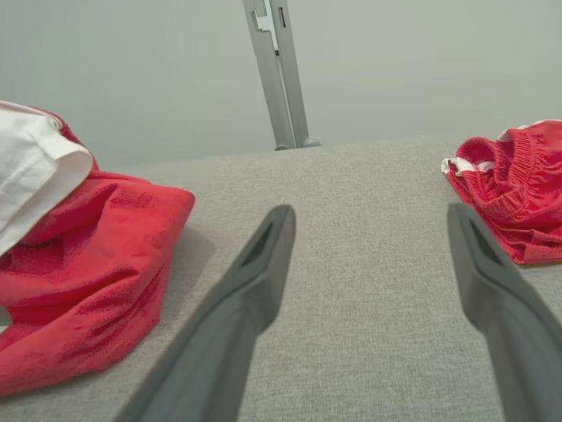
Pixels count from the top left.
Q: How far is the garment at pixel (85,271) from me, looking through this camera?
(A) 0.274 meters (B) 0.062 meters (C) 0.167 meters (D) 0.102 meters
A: A
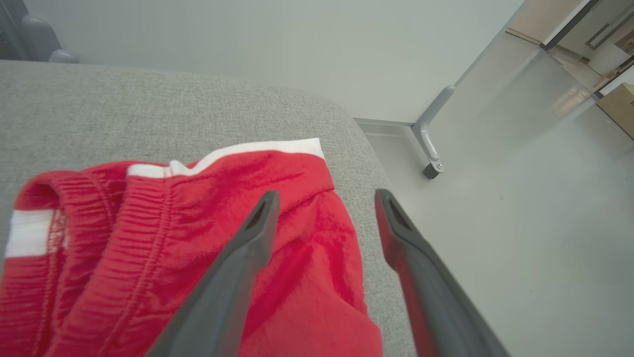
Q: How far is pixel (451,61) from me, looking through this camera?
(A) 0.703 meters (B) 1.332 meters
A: A
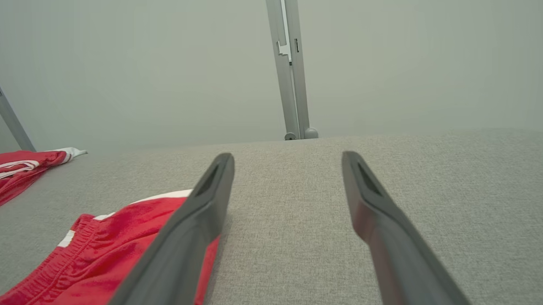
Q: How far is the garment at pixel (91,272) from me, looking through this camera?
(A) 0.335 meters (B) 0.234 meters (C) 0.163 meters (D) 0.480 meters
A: B
